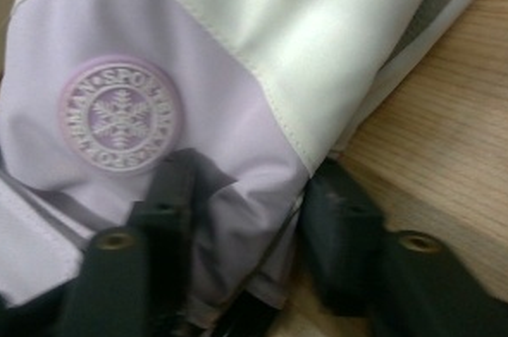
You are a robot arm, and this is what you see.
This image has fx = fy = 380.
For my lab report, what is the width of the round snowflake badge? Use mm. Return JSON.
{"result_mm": 29}
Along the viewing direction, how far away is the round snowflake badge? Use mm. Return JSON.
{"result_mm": 91}
